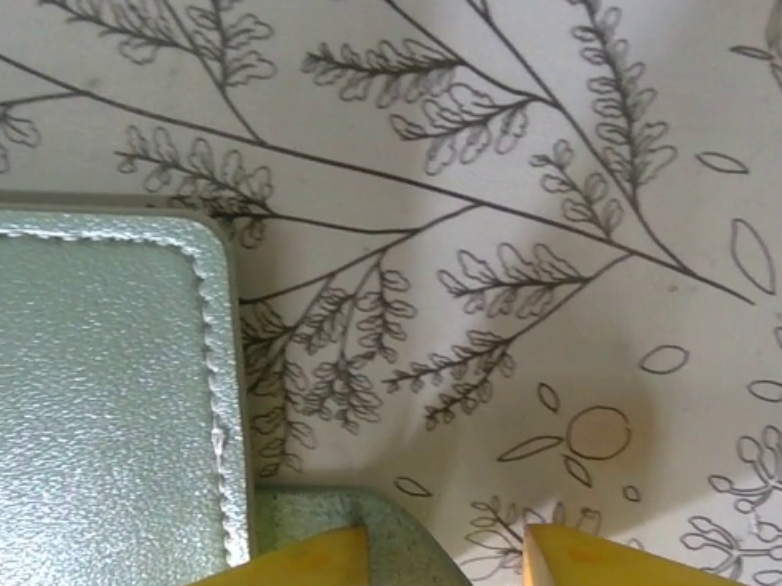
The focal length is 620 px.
The left-right offset of the card holder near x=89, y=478 with respect to the end effector is 5 centimeters to the left.
In my own camera frame, to point at the card holder I have to go up.
The z-distance from the camera to the card holder is 9 centimeters.
